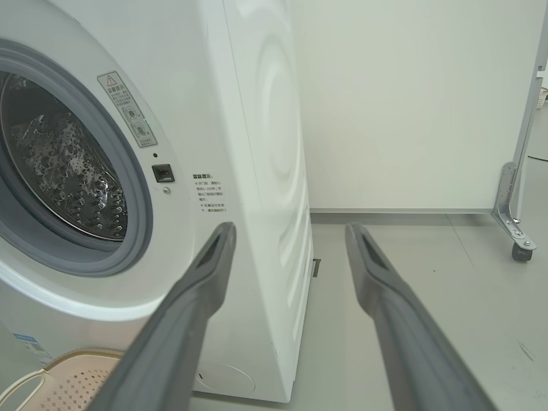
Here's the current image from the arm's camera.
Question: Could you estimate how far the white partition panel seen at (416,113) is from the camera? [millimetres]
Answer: 801 mm

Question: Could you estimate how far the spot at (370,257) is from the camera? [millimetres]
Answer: 93 mm

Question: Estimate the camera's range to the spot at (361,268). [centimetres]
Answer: 9.1 cm

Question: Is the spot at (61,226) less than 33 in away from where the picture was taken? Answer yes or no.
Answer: Yes

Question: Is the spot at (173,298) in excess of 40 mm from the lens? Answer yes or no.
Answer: Yes

